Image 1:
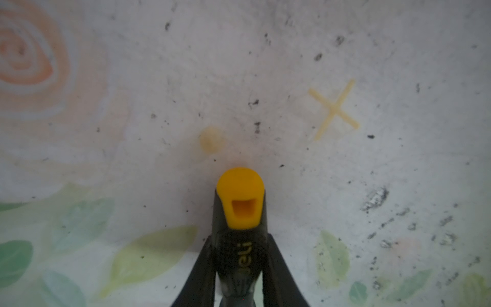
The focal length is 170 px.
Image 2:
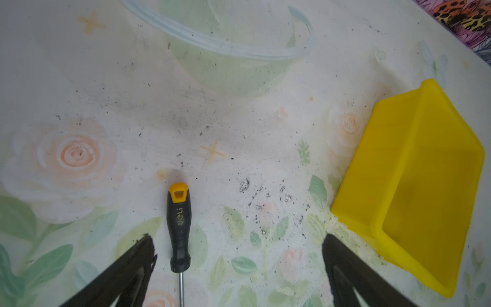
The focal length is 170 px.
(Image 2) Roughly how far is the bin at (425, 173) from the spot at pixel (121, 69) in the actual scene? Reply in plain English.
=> Somewhere around 539 mm.
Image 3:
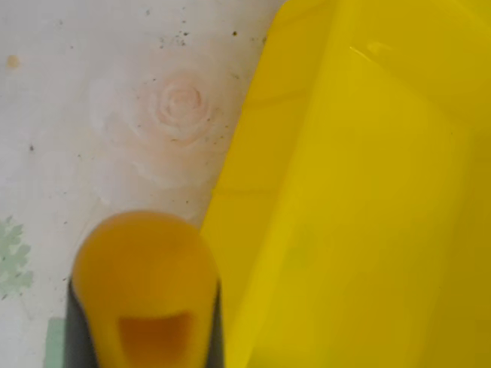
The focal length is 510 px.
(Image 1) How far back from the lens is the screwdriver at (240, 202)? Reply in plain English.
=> I'd say 71 mm.
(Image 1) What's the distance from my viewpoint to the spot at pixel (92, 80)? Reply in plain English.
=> Depth: 74 mm.
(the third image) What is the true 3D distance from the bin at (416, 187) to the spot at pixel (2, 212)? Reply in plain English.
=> I'd say 243 mm.
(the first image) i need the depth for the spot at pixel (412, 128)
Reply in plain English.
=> It's roughly 93 mm from the lens.
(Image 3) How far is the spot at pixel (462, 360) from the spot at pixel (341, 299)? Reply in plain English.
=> I get 74 mm.
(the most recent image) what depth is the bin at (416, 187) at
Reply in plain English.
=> It's about 335 mm away.
